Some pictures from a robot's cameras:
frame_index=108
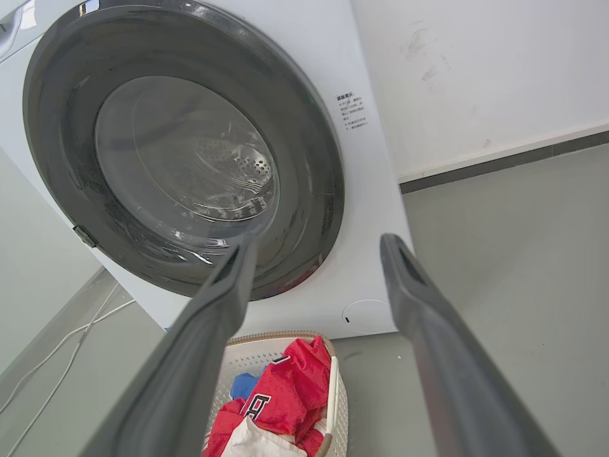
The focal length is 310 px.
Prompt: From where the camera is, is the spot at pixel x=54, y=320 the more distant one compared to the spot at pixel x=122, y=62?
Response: yes

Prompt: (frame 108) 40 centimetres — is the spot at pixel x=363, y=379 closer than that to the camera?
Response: no

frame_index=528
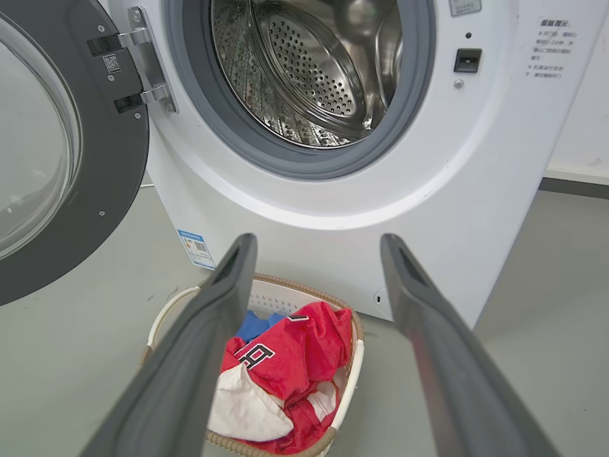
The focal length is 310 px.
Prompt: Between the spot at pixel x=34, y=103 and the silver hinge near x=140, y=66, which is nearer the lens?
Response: the spot at pixel x=34, y=103

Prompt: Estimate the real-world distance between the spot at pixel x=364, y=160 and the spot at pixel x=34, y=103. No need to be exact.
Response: 40 centimetres

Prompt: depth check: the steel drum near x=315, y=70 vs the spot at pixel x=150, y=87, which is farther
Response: the steel drum near x=315, y=70

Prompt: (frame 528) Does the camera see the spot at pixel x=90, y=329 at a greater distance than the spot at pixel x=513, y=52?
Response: yes

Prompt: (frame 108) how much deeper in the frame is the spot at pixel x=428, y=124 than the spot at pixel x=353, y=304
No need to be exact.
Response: 35 centimetres

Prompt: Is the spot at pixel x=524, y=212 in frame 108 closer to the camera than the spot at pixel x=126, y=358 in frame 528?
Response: no

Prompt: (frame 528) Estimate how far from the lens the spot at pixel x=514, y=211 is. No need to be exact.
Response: 36 centimetres

